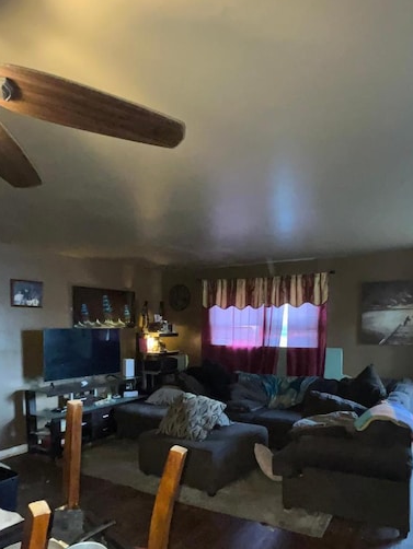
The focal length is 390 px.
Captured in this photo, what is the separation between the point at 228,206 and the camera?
10.0 ft

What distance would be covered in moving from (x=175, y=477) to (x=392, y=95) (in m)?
1.60

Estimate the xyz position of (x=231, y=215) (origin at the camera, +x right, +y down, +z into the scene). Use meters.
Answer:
(0.22, -0.45, 3.33)

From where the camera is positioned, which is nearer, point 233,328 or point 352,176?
point 352,176

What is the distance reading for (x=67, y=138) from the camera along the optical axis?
2.05 meters

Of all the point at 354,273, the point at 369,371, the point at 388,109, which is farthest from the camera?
the point at 354,273

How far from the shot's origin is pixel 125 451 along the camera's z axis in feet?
14.1

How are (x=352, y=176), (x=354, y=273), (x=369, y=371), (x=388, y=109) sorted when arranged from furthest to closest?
(x=354, y=273) > (x=369, y=371) > (x=352, y=176) > (x=388, y=109)

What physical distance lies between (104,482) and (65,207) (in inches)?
94.5

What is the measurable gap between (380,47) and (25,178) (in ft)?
4.57

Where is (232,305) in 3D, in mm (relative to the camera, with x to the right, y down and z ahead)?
(423, 520, 6064)

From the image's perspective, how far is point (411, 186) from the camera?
2.57 meters

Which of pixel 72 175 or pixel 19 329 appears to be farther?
pixel 19 329

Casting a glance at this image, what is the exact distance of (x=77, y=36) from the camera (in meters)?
1.39

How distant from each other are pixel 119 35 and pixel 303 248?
12.2ft

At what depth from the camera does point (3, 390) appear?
4.40 m

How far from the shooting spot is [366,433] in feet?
8.31

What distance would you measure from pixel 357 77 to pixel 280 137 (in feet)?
1.66

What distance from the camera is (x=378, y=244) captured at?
14.6 feet

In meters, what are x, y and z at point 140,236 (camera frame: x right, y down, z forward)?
(-0.65, -0.34, 4.16)

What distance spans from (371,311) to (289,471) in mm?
2859

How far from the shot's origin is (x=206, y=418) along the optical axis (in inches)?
137

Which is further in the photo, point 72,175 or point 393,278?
point 393,278
